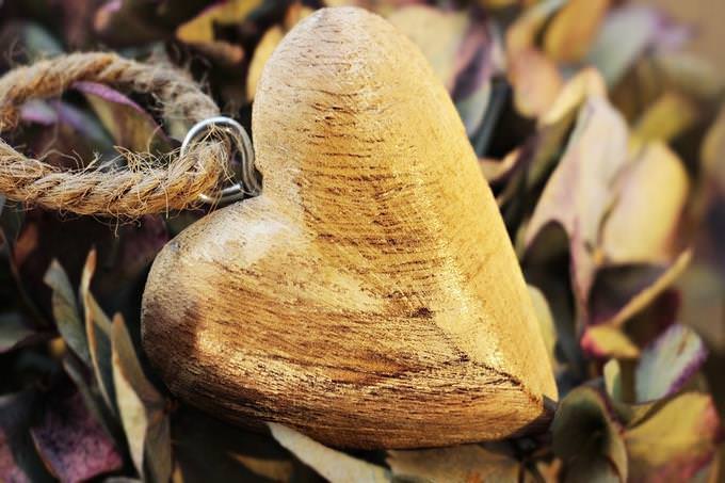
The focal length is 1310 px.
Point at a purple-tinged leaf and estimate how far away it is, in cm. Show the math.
Position in the image: (583, 188)
Edges: (579, 303), (602, 98)
Apparent size = √((602 − 579)² + (303 − 98)²) = 206 px
Physical size ≈ 3.0 cm
Distance = focal length × physical size / apparent size = 1310 × 3.0 / 206 = 19.1 cm
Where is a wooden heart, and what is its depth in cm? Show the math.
Position in the image: (354, 263)
Edges: (319, 11), (380, 446)
Apparent size = √((380 − 319)² + (446 − 11)²) = 439 px
Physical size ≈ 5.3 cm
Distance = focal length × physical size / apparent size = 1310 × 5.3 / 439 = 15.8 cm
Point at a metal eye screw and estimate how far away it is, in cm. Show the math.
Position in the image: (241, 147)
Edges: (211, 117), (243, 197)
Apparent size = √((243 − 211)² + (197 − 117)²) = 86 px
Physical size ≈ 1.1 cm
Distance = focal length × physical size / apparent size = 1310 × 1.1 / 86 = 16.8 cm
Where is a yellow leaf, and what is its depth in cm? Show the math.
Position in the image: (647, 208)
Edges: (628, 262), (667, 147)
Apparent size = √((667 − 628)² + (262 − 147)²) = 121 px
Physical size ≈ 2.0 cm
Distance = focal length × physical size / apparent size = 1310 × 2.0 / 121 = 21.7 cm
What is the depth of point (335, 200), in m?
0.155
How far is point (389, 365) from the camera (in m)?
0.157
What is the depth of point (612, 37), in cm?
23.5
